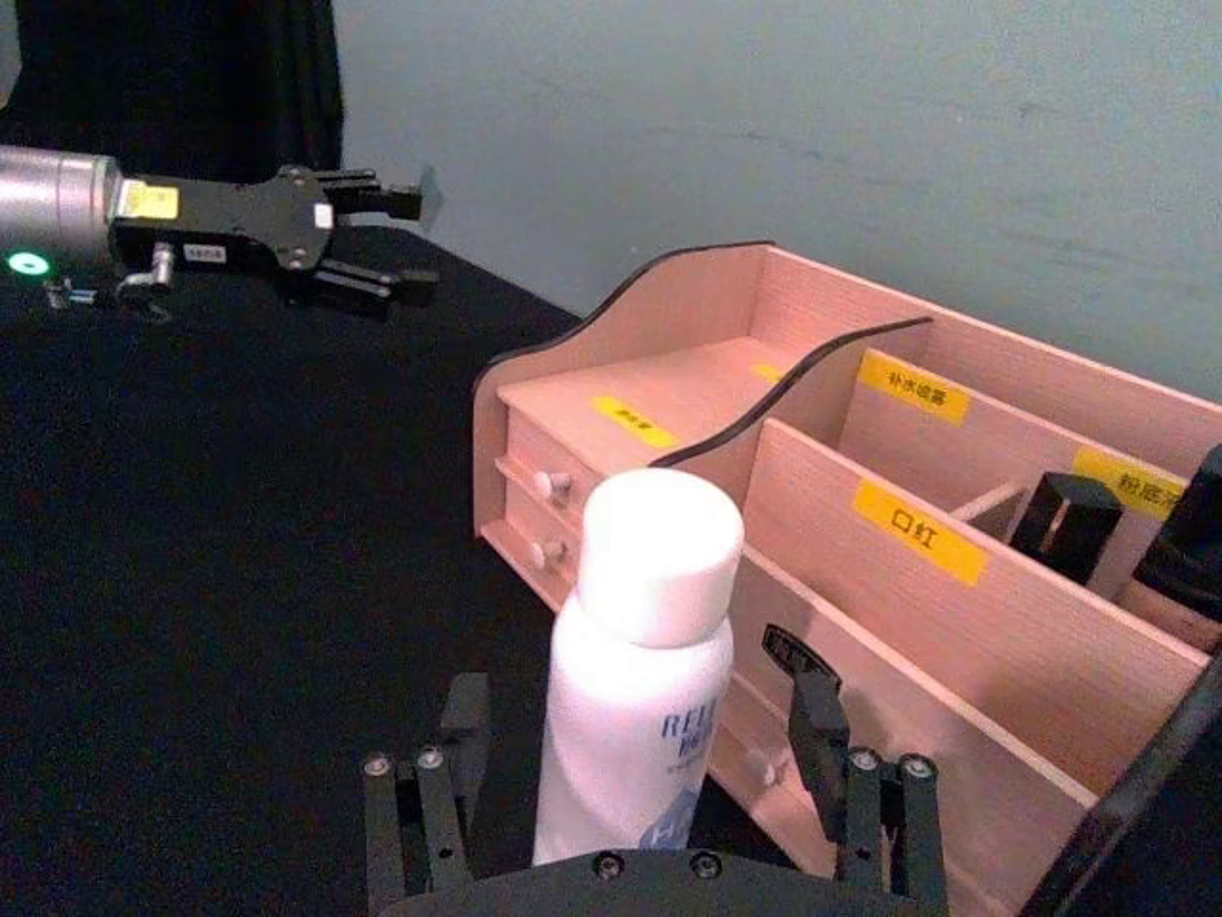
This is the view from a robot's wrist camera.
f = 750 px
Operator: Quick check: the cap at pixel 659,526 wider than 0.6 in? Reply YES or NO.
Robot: YES
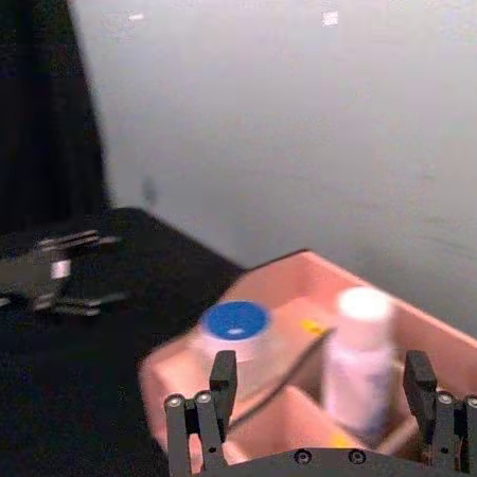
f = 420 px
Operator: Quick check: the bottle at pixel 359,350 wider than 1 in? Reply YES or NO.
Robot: YES
